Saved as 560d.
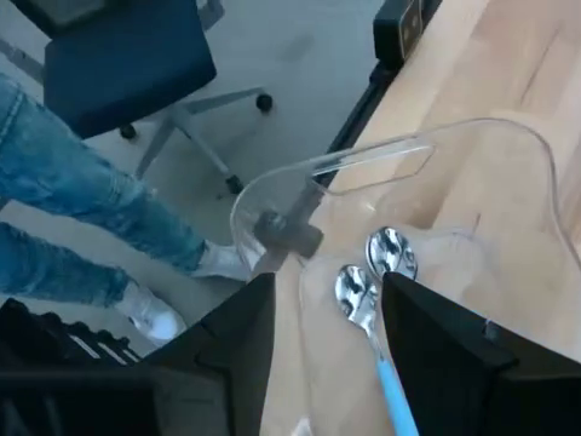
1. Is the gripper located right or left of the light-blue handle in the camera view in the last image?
Left
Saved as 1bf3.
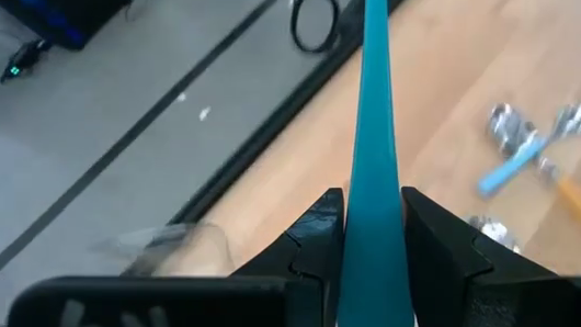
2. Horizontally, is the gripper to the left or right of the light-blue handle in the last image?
Left
